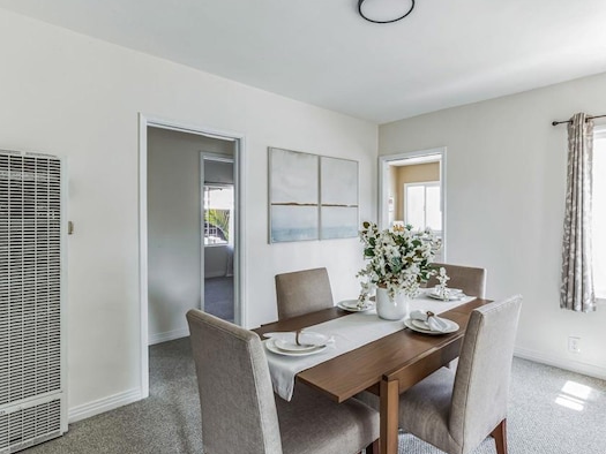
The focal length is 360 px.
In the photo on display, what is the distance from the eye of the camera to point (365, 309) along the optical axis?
7.27 feet

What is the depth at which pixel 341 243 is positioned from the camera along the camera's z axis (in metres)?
4.09

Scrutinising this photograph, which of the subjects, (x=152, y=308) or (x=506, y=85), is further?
(x=152, y=308)

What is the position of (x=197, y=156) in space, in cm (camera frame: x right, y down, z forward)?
(-116, -79, 410)

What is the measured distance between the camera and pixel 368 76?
2961mm

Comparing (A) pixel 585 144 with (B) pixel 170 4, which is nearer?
(B) pixel 170 4

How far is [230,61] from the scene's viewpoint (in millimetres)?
2743

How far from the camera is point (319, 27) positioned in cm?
220

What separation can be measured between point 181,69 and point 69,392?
2363 millimetres

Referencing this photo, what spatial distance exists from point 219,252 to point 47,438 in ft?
14.2

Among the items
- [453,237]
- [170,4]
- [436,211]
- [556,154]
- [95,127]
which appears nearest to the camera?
[170,4]

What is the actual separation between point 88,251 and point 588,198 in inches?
146

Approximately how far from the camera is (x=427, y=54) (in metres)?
2.52

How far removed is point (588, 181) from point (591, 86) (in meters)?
0.79

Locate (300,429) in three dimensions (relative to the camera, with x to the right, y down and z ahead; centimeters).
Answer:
(-1, 79, 140)

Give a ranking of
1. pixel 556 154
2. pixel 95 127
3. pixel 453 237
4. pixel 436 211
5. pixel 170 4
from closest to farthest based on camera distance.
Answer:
pixel 170 4 < pixel 95 127 < pixel 556 154 < pixel 453 237 < pixel 436 211

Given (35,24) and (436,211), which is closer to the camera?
(35,24)

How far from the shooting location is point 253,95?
130 inches

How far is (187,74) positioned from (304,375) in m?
2.47

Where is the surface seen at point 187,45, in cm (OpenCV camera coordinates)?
(-78, -124, 251)

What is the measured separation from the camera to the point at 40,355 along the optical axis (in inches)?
84.9

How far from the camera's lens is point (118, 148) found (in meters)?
2.57

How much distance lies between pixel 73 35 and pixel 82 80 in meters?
0.27
